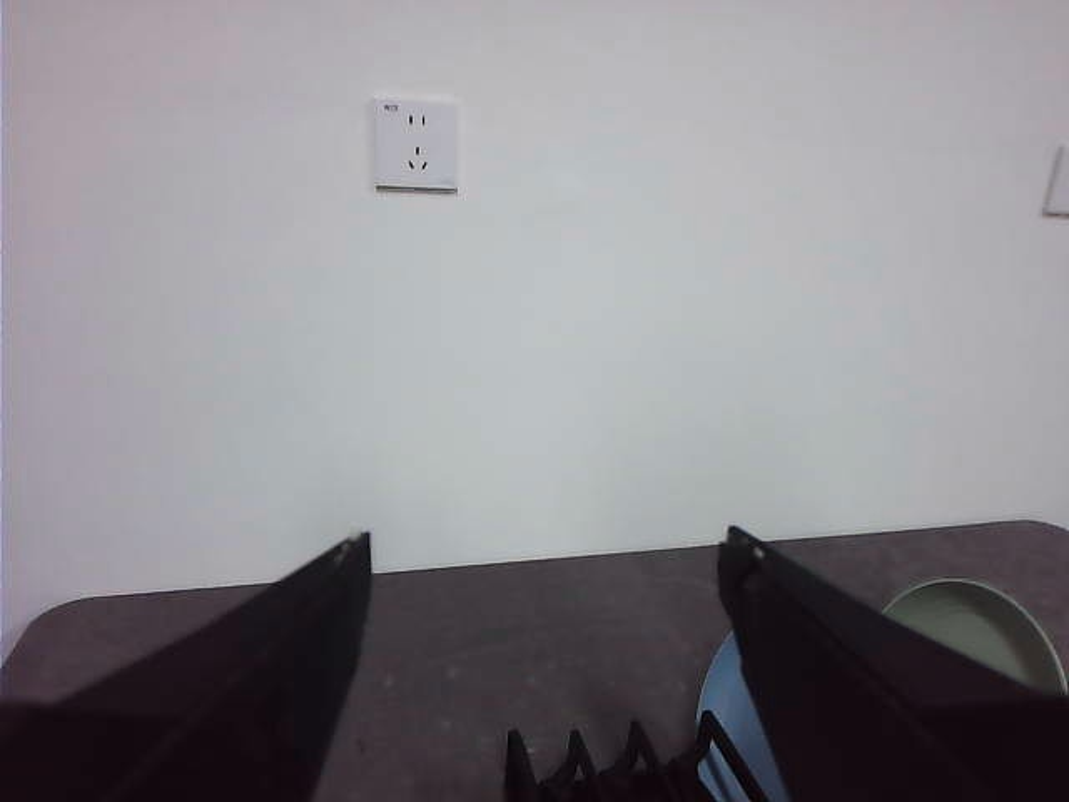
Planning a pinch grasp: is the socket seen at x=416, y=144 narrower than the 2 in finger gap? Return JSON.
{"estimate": false}
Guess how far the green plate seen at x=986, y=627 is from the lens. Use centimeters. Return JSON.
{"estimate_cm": 66.4}
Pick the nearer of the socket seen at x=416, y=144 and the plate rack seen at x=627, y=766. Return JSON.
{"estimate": "plate rack"}
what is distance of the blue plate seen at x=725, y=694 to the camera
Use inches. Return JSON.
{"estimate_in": 26.3}
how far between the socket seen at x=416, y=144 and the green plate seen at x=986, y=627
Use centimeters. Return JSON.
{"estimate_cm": 70.9}
